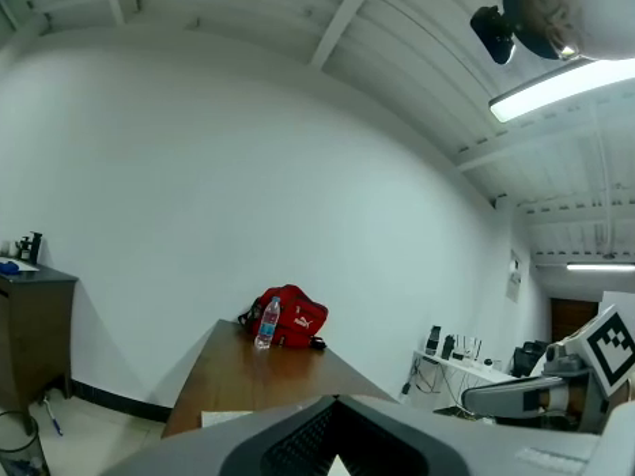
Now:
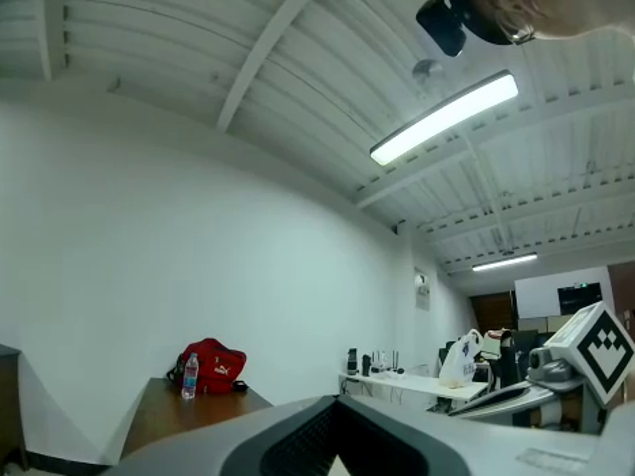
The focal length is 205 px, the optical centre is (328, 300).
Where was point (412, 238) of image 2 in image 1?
[512, 217]
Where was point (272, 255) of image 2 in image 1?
[368, 204]
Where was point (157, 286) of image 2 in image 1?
[239, 221]
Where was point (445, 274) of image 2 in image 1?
[534, 265]
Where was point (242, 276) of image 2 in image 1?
[334, 223]
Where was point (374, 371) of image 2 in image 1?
[455, 357]
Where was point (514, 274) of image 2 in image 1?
[605, 283]
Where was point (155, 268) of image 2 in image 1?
[239, 201]
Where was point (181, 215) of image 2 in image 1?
[272, 148]
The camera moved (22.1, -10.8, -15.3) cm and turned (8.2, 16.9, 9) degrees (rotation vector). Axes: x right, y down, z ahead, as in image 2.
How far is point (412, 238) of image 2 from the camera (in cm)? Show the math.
Match in image 1: (512, 217)
Lens distortion: too large to triangulate
Depth ≈ 281.9 cm
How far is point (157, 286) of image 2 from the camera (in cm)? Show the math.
Match in image 1: (239, 221)
Lens distortion: too large to triangulate
Depth ≈ 104.2 cm
